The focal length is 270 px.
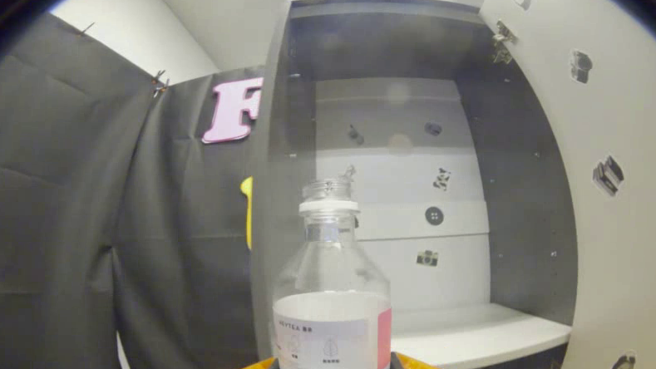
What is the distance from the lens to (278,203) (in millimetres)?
286

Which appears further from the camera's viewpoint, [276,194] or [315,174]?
[315,174]

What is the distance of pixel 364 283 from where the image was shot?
104 mm

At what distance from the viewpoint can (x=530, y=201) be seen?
0.335 m

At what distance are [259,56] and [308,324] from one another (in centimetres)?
278.8

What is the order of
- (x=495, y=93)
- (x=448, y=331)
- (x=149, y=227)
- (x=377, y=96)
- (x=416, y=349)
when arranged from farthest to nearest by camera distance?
(x=149, y=227)
(x=377, y=96)
(x=495, y=93)
(x=448, y=331)
(x=416, y=349)

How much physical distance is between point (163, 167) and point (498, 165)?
3.310 feet

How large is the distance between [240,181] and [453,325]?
2.358 ft

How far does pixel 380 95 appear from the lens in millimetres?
642

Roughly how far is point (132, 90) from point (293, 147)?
3.603ft

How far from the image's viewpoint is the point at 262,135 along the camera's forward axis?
275mm

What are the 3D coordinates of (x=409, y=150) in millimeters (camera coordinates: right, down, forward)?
(180, -89, 571)

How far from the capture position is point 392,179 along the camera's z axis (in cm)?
55.0

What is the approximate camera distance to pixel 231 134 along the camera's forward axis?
0.885 metres

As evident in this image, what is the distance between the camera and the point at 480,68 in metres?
0.458

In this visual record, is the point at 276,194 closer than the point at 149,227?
Yes

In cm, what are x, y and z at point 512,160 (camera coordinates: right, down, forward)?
(32.2, -6.2, 38.7)

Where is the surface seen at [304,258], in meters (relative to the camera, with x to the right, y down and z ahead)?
(-0.011, 0.037, 0.115)

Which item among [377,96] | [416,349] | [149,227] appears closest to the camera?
[416,349]

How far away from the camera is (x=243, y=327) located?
62.2 centimetres

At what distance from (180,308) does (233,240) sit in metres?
0.307

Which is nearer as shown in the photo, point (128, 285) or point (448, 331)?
point (448, 331)

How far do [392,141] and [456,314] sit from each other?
43.2 centimetres
